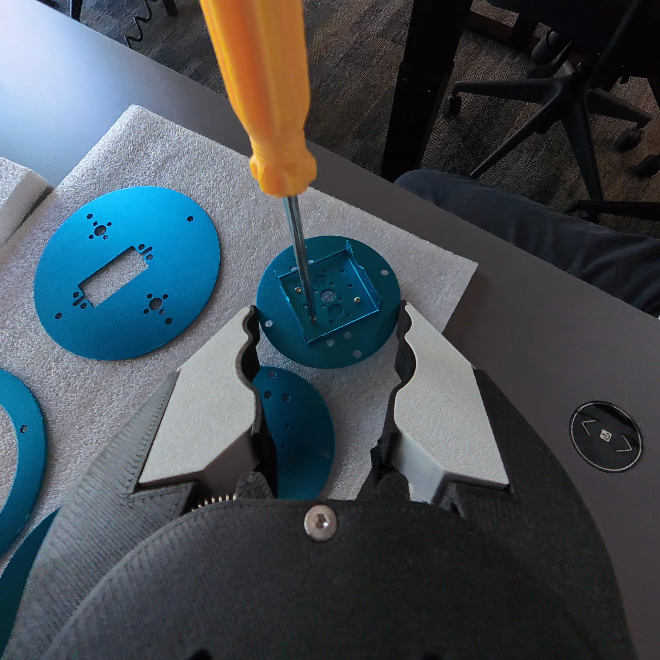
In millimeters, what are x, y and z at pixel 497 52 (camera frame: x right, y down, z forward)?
(690, -1143, 1138)

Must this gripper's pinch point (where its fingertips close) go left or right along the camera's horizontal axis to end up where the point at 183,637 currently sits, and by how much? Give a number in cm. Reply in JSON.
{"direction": "left", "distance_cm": 2.0}

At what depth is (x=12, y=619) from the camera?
0.13 meters

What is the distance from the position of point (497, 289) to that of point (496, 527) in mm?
148

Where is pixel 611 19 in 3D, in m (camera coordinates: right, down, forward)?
(0.560, -0.619, 0.551)

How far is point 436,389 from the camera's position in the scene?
8.3cm

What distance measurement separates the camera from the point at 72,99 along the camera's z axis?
8.77 inches

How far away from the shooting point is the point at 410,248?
0.17 m

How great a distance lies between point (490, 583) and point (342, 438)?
11.0cm

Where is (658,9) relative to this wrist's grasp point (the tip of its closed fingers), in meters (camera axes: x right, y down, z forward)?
(0.628, -0.597, 0.376)

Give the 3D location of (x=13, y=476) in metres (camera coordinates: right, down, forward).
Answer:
(-0.173, 0.080, 0.151)

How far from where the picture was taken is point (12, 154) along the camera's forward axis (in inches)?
8.33

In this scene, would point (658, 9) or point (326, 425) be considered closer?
point (326, 425)

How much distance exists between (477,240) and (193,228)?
0.18m

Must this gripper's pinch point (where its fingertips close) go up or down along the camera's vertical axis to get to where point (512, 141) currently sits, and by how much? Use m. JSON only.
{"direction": "up", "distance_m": 0.576}

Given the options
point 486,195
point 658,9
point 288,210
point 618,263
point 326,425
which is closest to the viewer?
point 288,210

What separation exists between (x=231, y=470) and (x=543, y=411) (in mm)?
163

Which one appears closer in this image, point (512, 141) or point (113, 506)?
point (113, 506)

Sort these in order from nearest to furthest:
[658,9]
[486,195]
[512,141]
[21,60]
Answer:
[21,60], [486,195], [658,9], [512,141]

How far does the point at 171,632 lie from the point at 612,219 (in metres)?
1.38

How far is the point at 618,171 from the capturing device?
98.0 cm

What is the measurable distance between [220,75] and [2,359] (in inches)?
59.20

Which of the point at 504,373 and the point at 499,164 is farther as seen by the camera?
the point at 499,164

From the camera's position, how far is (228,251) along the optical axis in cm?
18.0

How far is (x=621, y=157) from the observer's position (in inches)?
39.07

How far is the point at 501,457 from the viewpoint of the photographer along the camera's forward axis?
0.212ft

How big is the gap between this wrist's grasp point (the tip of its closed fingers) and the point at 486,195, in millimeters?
329
